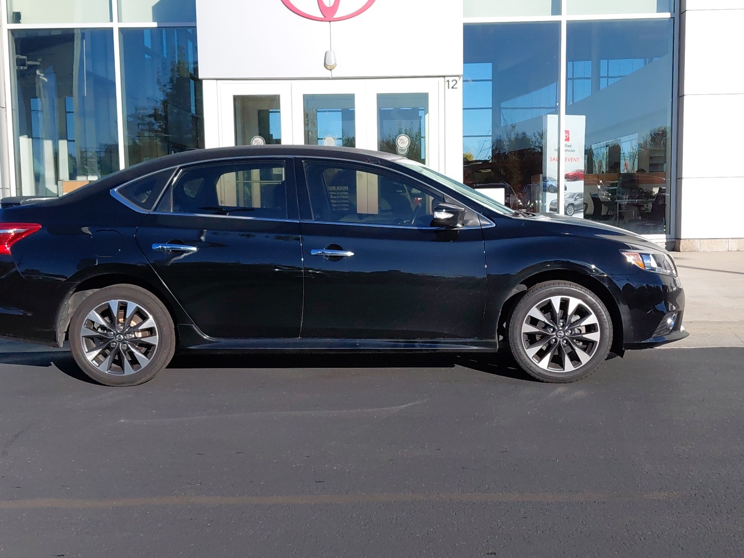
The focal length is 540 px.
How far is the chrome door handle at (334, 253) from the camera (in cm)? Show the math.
Edges: (310, 251), (353, 254)
Physical size ≈ 25.8 cm
Apparent size = √((353 - 310)² + (254 - 251)²) = 43 px
Distance = focal length · physical size / apparent size = 540 · 25.8 / 43 = 324.0 cm
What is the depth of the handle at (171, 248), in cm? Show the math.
Edges: (151, 246), (197, 249)
Physical size ≈ 27.5 cm
Apparent size = √((197 - 151)² + (249 - 246)²) = 46 px
Distance = focal length · physical size / apparent size = 540 · 27.5 / 46 = 322.8 cm
